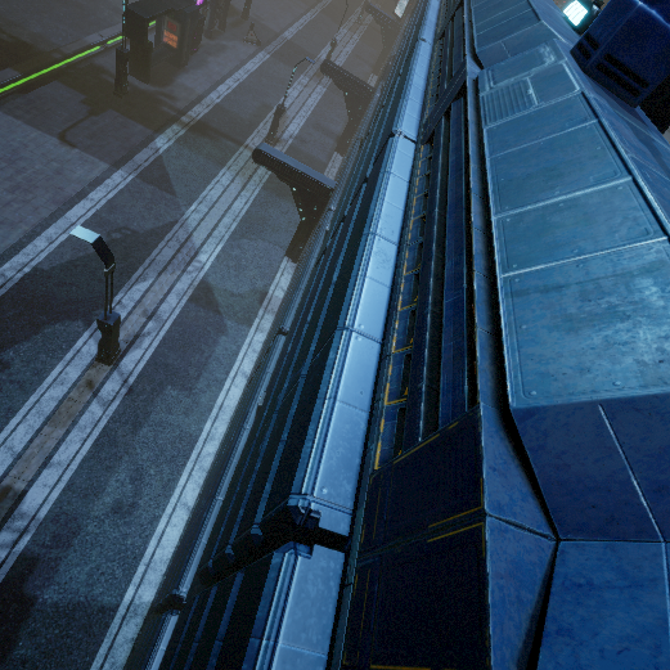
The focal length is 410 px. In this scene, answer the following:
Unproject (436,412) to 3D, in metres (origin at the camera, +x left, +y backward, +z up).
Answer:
(-0.64, -2.57, -0.48)

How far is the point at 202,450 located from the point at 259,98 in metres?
24.7

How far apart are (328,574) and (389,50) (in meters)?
46.0

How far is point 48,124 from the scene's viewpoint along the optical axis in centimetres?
1935

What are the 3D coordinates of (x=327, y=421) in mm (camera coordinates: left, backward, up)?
(45, -3129, -633)

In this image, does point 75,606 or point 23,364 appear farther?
point 23,364

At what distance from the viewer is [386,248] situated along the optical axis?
459 cm

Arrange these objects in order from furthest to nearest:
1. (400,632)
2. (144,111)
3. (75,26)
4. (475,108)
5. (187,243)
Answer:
(75,26)
(144,111)
(187,243)
(475,108)
(400,632)

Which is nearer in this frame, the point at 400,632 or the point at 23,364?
the point at 400,632

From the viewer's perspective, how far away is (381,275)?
4.30m

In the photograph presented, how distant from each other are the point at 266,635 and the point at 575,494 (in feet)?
5.80

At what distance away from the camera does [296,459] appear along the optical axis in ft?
10.1

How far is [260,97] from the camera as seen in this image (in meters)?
28.4

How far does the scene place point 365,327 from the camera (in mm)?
3807

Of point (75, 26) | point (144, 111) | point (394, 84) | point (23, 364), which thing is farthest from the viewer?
point (75, 26)

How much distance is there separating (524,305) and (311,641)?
7.17 ft

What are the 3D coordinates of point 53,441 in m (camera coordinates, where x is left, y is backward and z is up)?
(8.23, -12.95, -3.08)

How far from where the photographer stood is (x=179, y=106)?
24.1m

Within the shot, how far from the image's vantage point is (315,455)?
116 inches

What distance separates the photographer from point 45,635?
10.8 metres

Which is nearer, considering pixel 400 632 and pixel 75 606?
pixel 400 632

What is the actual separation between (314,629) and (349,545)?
459 millimetres

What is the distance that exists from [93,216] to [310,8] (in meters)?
40.0
